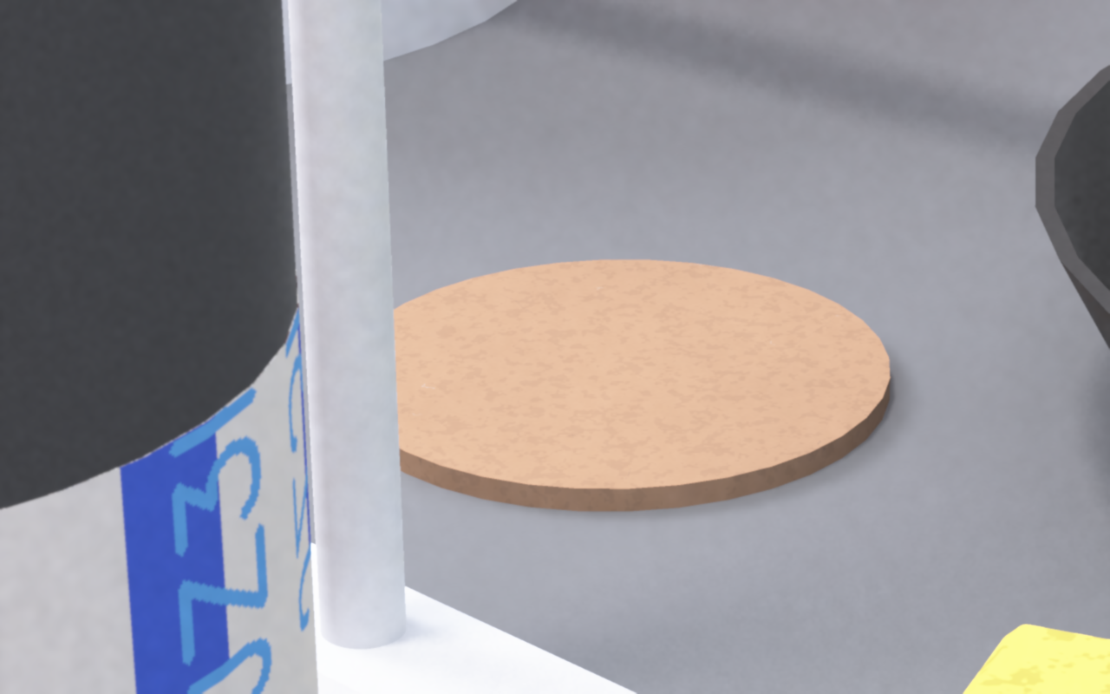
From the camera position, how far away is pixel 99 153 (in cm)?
30.8

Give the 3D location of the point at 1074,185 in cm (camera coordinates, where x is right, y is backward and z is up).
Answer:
(8.4, -67.0, 2.6)

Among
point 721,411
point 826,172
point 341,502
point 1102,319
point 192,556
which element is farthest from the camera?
point 826,172

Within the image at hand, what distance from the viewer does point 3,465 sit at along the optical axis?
311mm

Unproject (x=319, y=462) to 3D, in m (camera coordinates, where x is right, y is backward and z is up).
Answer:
(-0.033, -0.581, -0.016)

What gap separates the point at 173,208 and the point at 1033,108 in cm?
51.2

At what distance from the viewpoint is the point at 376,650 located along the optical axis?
0.59m

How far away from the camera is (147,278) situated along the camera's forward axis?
0.32 meters

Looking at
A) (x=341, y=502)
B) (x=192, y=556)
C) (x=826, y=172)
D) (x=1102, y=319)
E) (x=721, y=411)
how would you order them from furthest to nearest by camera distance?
(x=826, y=172) > (x=721, y=411) > (x=1102, y=319) > (x=341, y=502) > (x=192, y=556)

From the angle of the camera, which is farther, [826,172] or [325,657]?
[826,172]

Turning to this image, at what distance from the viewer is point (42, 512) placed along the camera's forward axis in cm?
31.4

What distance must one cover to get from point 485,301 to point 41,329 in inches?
16.31

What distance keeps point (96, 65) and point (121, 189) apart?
0.01 m

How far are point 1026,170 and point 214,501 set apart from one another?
0.47 m

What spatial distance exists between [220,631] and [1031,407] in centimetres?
37.0

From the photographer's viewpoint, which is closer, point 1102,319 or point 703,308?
point 1102,319

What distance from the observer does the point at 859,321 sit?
0.71 meters

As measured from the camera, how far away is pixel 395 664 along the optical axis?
0.59m

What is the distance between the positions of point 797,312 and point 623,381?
40 mm

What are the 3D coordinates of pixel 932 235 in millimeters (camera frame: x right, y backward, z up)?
(68, -755, 20)

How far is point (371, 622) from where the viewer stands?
589 mm

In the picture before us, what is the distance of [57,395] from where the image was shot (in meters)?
0.31

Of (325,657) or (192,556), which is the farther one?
(325,657)
